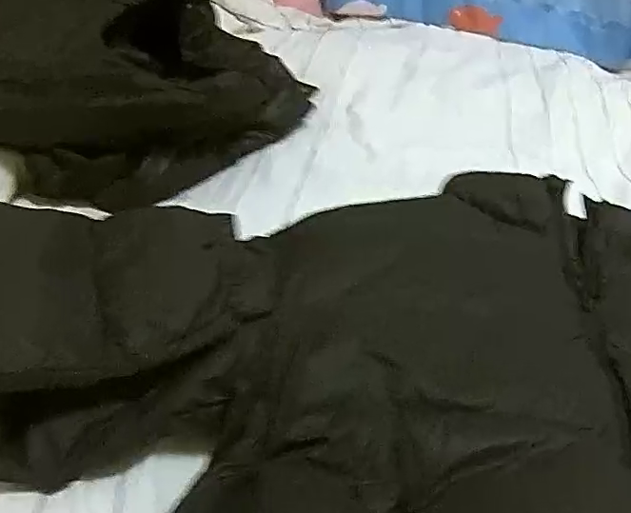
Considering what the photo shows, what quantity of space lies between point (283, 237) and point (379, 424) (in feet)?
0.62

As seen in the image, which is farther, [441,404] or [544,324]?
[544,324]

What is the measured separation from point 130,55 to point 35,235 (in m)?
0.29

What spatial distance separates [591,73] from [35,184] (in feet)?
2.69

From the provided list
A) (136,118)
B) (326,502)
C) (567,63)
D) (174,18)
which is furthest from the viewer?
(567,63)

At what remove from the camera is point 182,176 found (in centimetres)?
56.3

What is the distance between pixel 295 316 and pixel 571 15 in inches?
35.32

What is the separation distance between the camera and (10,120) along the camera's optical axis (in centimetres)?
47.0

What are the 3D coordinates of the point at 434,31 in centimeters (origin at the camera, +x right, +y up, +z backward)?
(18.2, 39.1, -93.8)

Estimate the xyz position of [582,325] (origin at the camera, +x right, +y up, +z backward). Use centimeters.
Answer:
(20.2, -4.7, -41.1)

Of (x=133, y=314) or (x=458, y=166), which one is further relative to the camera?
(x=458, y=166)

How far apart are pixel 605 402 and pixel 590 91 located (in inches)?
25.53

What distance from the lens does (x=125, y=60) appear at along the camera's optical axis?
50.5cm

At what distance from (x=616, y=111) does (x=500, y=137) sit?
0.806ft

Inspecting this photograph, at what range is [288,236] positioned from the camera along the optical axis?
440 mm

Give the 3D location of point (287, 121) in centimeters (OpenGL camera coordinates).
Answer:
(-3.5, 15.6, -66.0)

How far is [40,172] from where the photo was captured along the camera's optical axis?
50.7cm

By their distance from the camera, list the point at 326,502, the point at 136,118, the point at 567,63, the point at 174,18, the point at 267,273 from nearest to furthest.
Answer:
the point at 326,502, the point at 267,273, the point at 136,118, the point at 174,18, the point at 567,63

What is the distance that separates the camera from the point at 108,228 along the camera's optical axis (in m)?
0.38

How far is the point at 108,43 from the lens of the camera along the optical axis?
0.54m

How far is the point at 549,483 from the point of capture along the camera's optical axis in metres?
0.28

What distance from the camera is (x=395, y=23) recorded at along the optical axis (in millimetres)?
952

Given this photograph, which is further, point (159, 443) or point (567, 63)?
point (567, 63)
